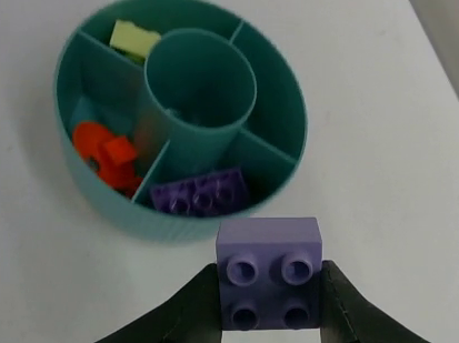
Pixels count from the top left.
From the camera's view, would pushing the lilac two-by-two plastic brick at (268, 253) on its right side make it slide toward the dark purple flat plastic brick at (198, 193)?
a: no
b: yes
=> b
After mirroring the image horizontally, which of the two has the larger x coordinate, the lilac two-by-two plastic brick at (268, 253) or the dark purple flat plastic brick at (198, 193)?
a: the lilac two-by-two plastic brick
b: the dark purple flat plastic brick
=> b
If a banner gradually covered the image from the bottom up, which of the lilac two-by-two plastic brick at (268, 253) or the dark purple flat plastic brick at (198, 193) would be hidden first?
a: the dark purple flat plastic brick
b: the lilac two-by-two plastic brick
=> b
